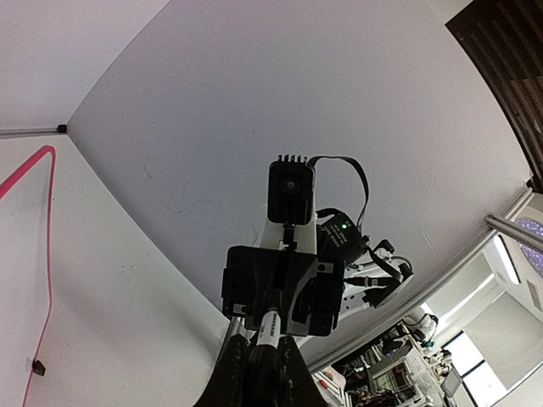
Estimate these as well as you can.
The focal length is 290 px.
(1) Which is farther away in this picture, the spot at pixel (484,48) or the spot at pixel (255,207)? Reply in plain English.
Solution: It would be the spot at pixel (484,48).
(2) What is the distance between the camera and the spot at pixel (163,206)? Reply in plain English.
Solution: The depth is 736 mm.
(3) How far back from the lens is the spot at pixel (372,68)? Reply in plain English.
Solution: It's roughly 614 mm from the lens.
